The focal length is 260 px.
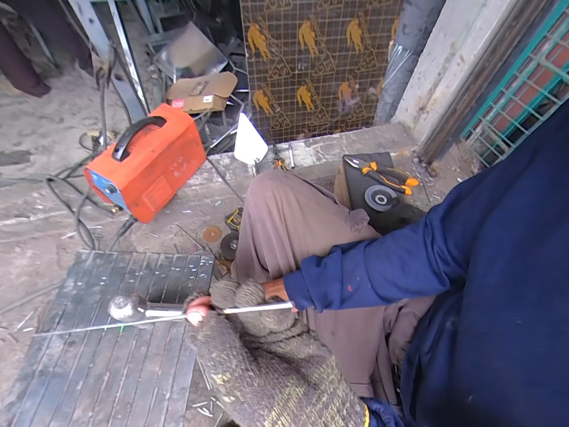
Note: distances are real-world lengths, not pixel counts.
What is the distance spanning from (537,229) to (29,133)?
7.120 feet

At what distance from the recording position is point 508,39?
68.9 centimetres

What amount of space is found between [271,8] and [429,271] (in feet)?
2.702

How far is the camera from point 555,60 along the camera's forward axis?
0.763 m

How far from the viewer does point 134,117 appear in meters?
1.024

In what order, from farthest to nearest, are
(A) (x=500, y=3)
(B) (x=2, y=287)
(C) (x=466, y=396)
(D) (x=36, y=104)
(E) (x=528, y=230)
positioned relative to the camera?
(D) (x=36, y=104) → (B) (x=2, y=287) → (A) (x=500, y=3) → (C) (x=466, y=396) → (E) (x=528, y=230)

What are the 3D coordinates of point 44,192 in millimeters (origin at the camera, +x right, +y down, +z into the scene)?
(-805, -71, 873)

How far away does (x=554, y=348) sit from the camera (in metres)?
0.180

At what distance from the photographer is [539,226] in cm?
20.5

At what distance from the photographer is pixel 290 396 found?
174 mm

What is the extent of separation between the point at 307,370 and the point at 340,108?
42.15 inches

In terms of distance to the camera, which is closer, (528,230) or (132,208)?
(528,230)

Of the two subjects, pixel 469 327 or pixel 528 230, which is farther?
pixel 469 327

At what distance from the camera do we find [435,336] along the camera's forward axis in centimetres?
33.0

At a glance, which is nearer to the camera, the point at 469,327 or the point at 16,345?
the point at 469,327

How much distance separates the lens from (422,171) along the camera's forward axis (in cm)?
109.3

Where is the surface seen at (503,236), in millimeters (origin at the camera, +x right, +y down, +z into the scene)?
(199, 21, 238)

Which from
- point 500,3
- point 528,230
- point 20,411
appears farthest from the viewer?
point 500,3

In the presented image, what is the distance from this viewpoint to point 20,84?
1.581 m

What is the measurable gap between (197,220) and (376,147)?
76.4 cm

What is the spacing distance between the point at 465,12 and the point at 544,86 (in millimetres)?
350

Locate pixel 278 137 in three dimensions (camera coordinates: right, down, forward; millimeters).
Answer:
(-28, -322, 1115)

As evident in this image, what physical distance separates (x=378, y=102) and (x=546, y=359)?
1133 millimetres
